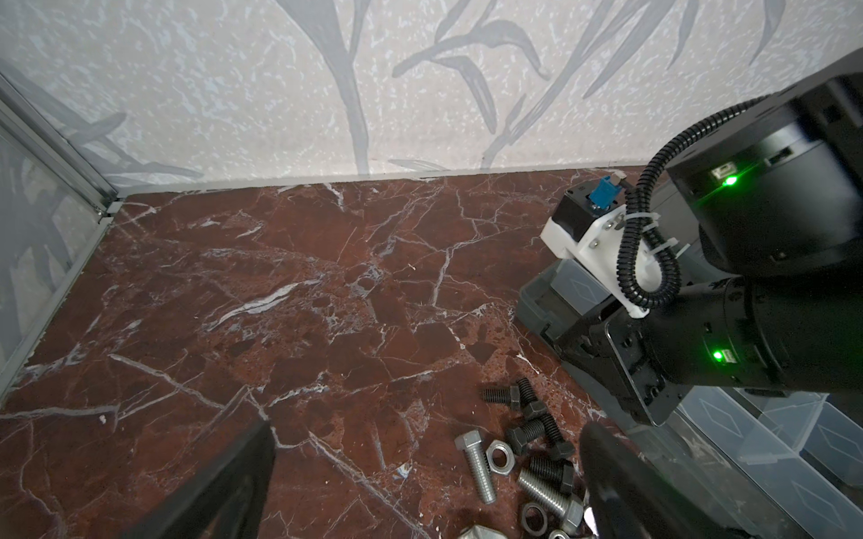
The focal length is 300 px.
(1) Which side of the fingers is the screws on, and how far over (centimetres)? A rough figure will do. Count right as positive.
Solution: 4
(2) What's the approach distance from the fingertips to the screws (centimetres)? A rough figure will do.
Solution: 10
(3) how about the screws, up or down from the gripper's centerline in the gripper cam?
Solution: down
